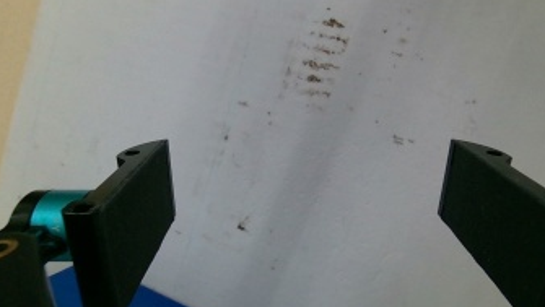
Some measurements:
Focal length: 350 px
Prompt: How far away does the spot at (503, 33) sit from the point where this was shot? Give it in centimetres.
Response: 25.3

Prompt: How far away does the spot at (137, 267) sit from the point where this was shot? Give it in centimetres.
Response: 8.3

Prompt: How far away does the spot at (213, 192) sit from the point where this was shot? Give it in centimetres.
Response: 30.2

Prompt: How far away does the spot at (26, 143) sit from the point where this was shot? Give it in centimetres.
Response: 33.7

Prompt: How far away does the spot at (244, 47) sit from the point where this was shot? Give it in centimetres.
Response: 29.1

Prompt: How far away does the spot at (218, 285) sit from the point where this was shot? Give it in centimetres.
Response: 30.5

